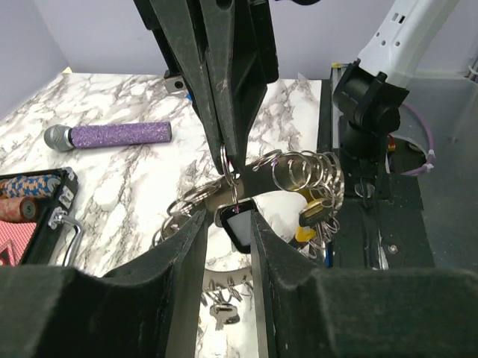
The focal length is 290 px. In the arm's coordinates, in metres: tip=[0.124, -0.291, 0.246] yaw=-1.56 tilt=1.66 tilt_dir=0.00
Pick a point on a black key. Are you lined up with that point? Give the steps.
Black key: at (236, 216)
Where the gripper would land if lowered vertically: (255, 349)
Error right in the image ~ 0.002 m
Error up in the image ~ 0.010 m
Image right, in the arm's axes = (cos(yaw), sin(yaw)) = (cos(-1.56), sin(-1.56)) = (0.011, -1.000)
Image up, in the arm's axes = (-sin(yaw), cos(yaw)) = (1.000, 0.011)
Move = error right * image right + error up * image up = 0.002 * (0.011, -1.000) + 0.010 * (1.000, 0.011) = (0.010, -0.002) m
New position = tip + move = (0.124, -0.291) + (0.010, -0.002) = (0.134, -0.293) m
Distance to move = sqrt(0.010**2 + (-0.002)**2) = 0.010 m
Lined up (within 0.02 m)? 0.010 < 0.02, so yes
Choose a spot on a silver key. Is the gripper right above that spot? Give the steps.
Silver key: at (222, 312)
Where the gripper would land if lowered vertically: (255, 349)
Error right in the image ~ -0.038 m
Error up in the image ~ 0.040 m
Image right, in the arm's axes = (cos(yaw), sin(yaw)) = (cos(-1.56), sin(-1.56)) = (0.011, -1.000)
Image up, in the arm's axes = (-sin(yaw), cos(yaw)) = (1.000, 0.011)
Move = error right * image right + error up * image up = -0.038 * (0.011, -1.000) + 0.040 * (1.000, 0.011) = (0.040, 0.038) m
New position = tip + move = (0.124, -0.291) + (0.040, 0.038) = (0.164, -0.253) m
Distance to move = sqrt(0.040**2 + 0.038**2) = 0.055 m
Lined up (within 0.02 m)? 0.055 >= 0.02, so no
